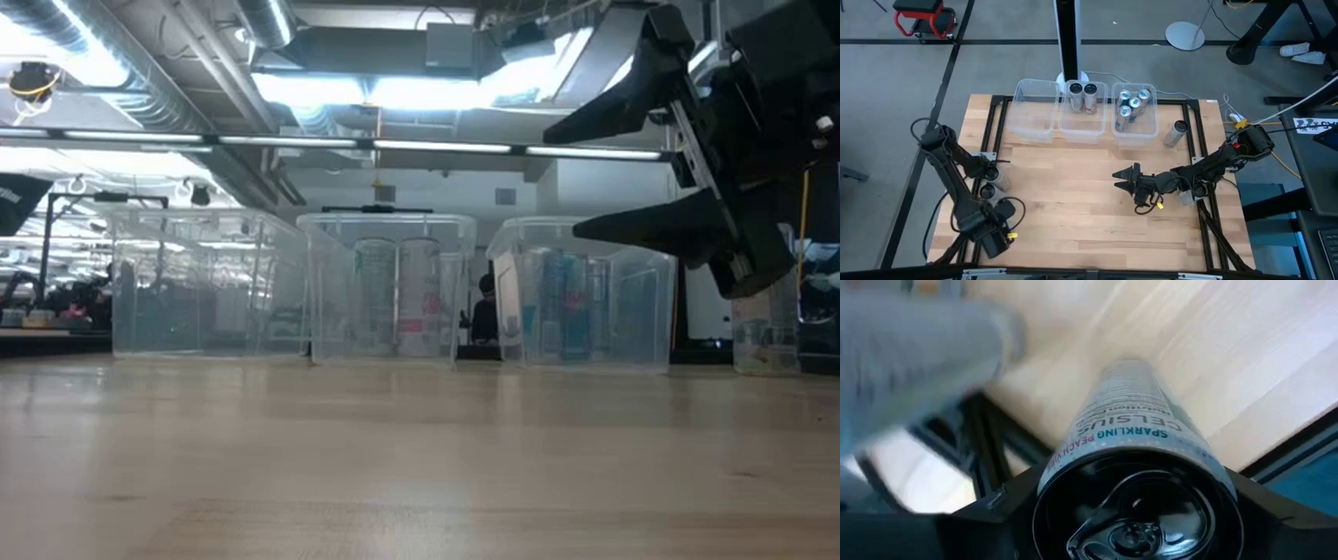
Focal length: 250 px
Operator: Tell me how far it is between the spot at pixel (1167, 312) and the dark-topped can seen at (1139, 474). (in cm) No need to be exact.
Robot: 16 cm
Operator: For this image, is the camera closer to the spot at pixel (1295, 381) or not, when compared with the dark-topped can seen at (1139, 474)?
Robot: nope
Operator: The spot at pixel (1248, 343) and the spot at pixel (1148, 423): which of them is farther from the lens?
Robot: the spot at pixel (1248, 343)
